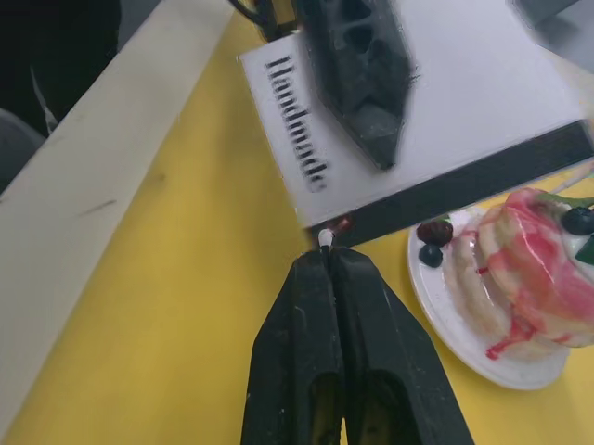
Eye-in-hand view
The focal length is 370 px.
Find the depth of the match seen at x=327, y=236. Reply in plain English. Maybe 10.9 centimetres.
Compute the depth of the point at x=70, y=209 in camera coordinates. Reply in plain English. Estimated at 16.8 centimetres.
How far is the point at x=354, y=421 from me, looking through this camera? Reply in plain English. It's about 6.5 centimetres away.
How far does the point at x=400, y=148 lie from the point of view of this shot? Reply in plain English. 10.8 centimetres, roughly.
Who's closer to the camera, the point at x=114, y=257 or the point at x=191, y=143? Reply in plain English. The point at x=114, y=257 is nearer the lens.
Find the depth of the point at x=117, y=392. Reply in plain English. The point at x=117, y=392 sits about 13.4 centimetres away.
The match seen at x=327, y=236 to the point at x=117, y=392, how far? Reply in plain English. Around 10.1 centimetres, point to point.
